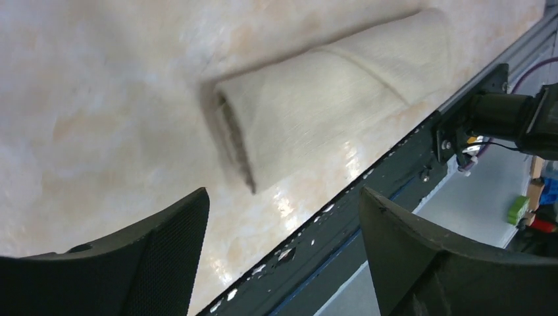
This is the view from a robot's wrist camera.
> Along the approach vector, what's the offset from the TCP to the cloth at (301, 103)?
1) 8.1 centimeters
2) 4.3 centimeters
1
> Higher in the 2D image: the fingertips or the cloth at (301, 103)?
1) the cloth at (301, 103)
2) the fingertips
1
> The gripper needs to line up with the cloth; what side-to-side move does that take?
right by 1.2 centimeters
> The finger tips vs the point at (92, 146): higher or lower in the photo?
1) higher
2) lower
2
